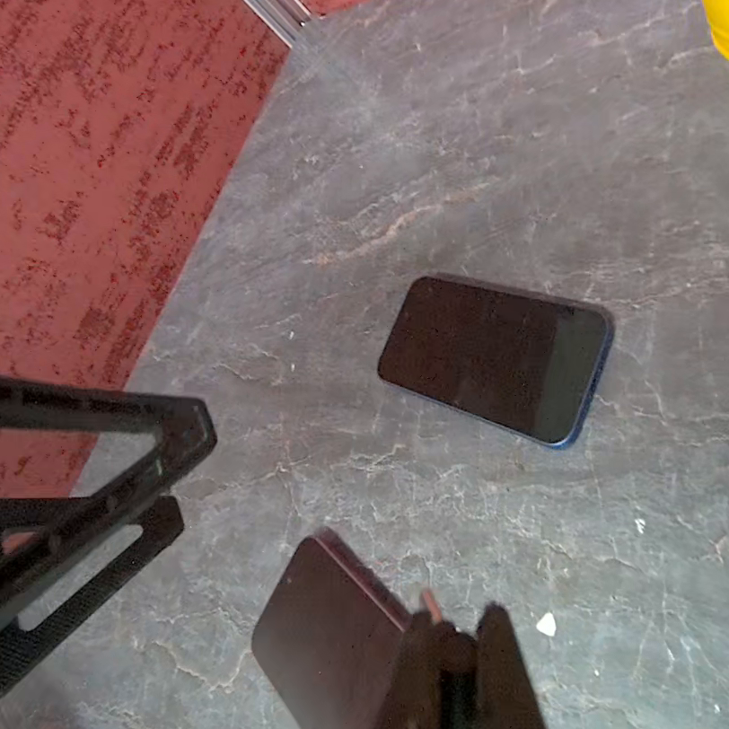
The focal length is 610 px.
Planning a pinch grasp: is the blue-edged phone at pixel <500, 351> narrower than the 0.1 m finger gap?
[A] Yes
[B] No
[A] Yes
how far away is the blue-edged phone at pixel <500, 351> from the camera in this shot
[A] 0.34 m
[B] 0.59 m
[A] 0.34 m
